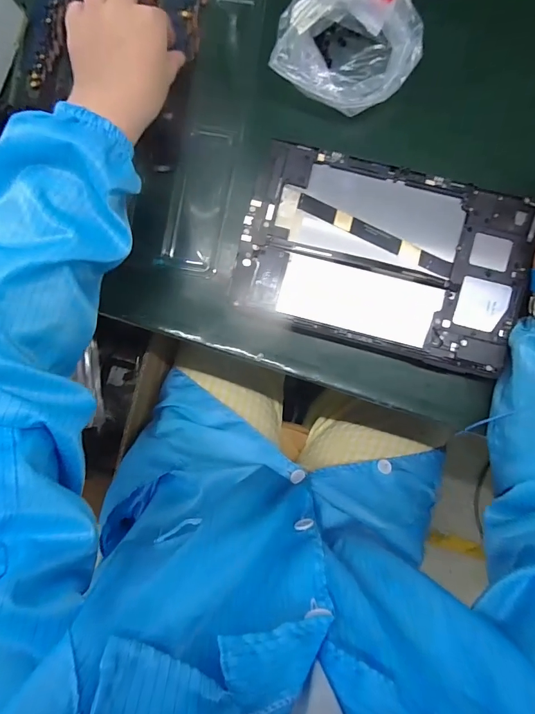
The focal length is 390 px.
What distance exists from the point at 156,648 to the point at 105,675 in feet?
0.081

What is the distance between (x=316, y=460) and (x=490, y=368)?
308 millimetres

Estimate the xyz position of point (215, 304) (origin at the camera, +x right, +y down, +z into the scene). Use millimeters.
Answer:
(-48, -49, 363)

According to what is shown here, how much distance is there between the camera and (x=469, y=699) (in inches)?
8.85

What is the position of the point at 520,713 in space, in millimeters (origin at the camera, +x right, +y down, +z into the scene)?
(143, 201, 218)

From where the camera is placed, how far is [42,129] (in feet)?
0.791

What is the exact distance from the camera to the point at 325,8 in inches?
12.35

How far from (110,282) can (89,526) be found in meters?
0.230

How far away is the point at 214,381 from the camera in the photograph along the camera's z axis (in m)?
0.574

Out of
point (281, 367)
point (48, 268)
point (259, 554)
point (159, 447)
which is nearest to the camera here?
point (48, 268)

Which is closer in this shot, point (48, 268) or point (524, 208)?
point (48, 268)

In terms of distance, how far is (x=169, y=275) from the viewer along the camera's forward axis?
1.214 ft

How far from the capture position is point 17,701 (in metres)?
0.155

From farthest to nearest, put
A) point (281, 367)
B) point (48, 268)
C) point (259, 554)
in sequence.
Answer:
point (281, 367), point (259, 554), point (48, 268)

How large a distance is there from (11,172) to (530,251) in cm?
40.3

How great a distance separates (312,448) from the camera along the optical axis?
59.2cm

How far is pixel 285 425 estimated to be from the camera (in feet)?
2.182

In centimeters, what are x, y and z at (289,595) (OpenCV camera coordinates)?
(1.6, 17.3, 28.4)

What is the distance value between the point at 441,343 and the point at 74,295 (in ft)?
0.960

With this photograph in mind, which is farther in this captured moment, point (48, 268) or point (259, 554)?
point (259, 554)

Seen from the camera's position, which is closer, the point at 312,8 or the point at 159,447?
the point at 312,8

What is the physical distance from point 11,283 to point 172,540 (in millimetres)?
212

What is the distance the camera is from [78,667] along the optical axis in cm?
17.0
